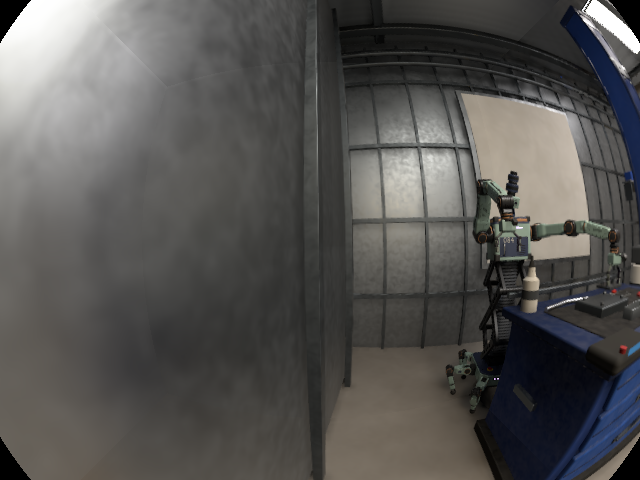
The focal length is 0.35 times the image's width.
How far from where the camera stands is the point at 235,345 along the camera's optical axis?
0.367m

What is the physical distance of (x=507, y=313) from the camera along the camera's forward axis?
79.8 cm

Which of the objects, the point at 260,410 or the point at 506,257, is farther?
the point at 506,257

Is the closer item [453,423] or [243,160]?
[243,160]

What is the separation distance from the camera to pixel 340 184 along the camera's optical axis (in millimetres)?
1644

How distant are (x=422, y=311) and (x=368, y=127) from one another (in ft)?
7.183

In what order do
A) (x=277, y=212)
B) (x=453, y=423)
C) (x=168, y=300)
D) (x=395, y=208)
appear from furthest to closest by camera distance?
(x=395, y=208) > (x=453, y=423) > (x=277, y=212) > (x=168, y=300)

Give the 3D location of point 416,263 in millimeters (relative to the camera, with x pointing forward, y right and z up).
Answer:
(2255, 1027, -250)

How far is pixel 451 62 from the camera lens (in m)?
2.120

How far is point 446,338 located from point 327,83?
8.938 feet

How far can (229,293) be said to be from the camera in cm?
36.7

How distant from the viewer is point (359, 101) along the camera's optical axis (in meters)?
2.444

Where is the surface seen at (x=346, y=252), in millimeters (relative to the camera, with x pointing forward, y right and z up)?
(1614, 190, -90)

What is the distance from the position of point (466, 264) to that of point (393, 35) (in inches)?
127.72

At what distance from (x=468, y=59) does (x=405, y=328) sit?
366.3 centimetres

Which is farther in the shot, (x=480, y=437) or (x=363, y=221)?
(x=363, y=221)

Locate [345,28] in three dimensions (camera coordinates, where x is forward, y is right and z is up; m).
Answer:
(2.080, 0.341, 2.830)

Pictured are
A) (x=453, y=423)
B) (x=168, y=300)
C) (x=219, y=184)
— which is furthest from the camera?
(x=453, y=423)

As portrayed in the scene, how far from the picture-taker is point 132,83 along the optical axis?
15.2 cm

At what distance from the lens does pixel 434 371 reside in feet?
5.368

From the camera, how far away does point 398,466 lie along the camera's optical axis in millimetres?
700

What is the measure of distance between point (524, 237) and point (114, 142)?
68.48 inches

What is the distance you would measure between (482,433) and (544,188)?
2676mm
